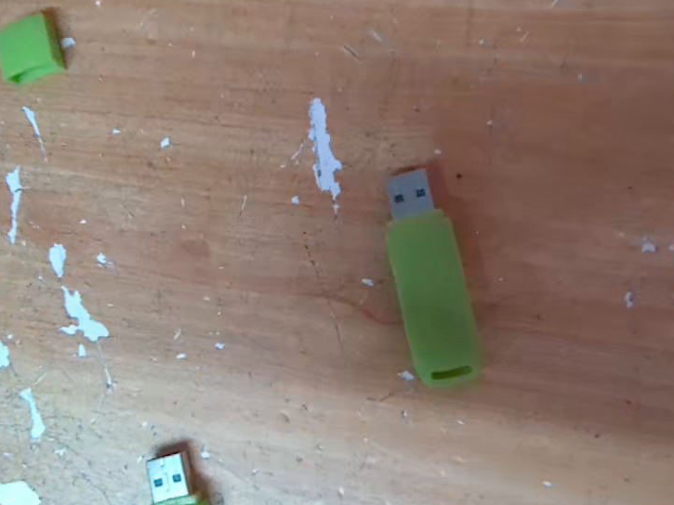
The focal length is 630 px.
the spot at (461,122) distance from viewpoint	18.6 cm
lens-to-spot at (327,487) distance	18.4 cm
the spot at (272,238) to the spot at (461,122) straight line	6.3 cm
